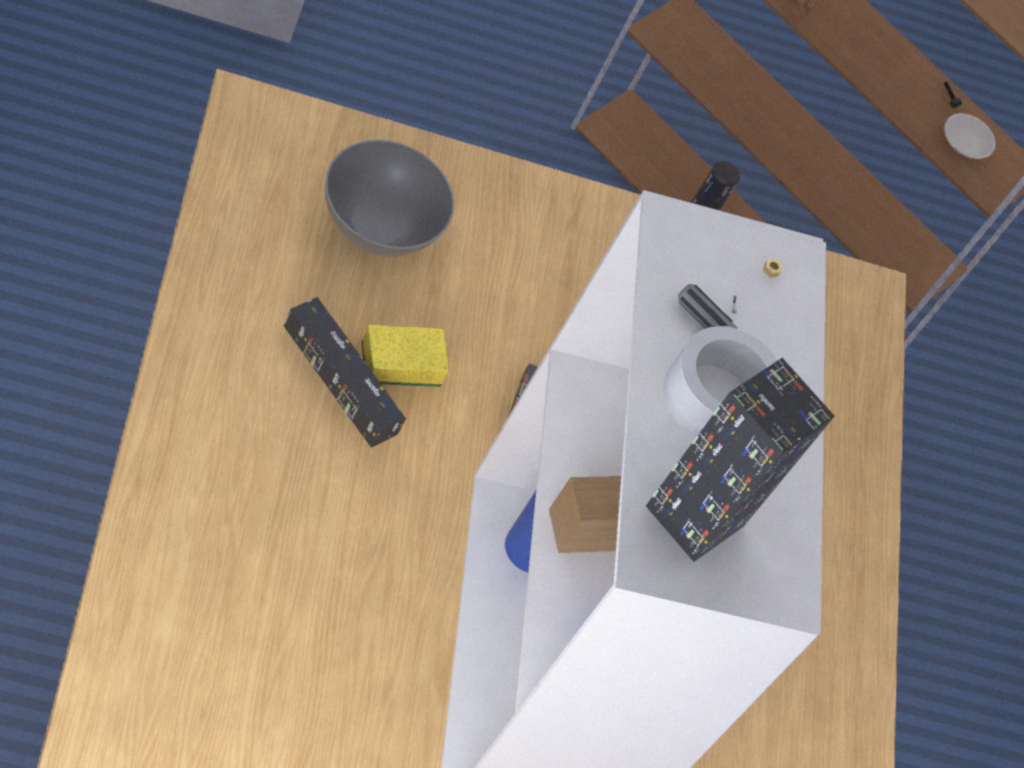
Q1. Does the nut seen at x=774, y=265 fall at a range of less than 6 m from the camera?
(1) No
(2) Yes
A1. 2

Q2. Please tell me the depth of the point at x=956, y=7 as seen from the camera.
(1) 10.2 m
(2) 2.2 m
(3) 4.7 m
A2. 3

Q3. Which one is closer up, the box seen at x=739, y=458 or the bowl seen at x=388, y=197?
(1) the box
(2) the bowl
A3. 1

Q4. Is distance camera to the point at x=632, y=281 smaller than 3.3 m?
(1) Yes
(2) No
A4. 1

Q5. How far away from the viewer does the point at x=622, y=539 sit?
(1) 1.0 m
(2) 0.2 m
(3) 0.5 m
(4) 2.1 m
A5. 4

